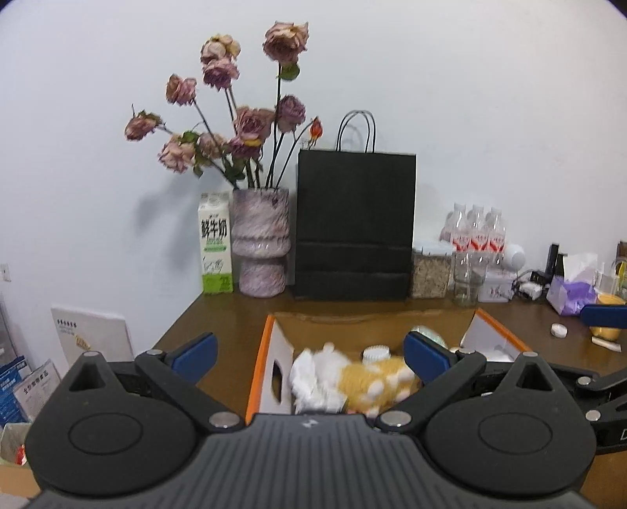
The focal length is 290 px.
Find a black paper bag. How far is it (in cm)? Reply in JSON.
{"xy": [354, 227], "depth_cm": 61.5}
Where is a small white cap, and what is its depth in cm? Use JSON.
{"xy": [558, 330], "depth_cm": 43.3}
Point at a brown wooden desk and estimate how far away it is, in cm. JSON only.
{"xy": [235, 313], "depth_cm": 57.2}
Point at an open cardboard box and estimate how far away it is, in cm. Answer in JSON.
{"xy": [270, 352], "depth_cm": 33.2}
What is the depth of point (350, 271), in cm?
63.4
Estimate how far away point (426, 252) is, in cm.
61.8
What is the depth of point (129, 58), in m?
0.599
